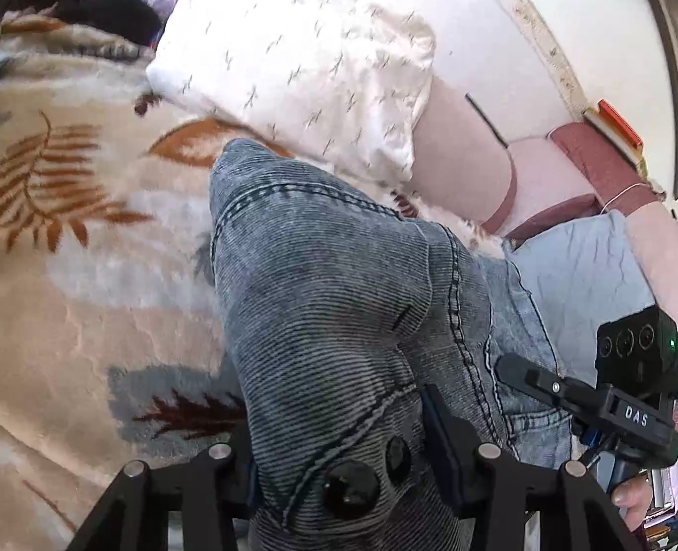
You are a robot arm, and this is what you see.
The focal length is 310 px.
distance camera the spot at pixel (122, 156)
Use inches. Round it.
Estimated at 7 in.
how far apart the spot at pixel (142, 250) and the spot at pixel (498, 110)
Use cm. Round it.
approx 93 cm
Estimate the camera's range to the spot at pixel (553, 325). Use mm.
About 571 mm.
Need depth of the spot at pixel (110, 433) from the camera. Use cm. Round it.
Close to 9 cm.
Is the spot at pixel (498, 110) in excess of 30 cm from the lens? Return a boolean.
true
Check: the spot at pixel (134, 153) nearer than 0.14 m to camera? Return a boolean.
false
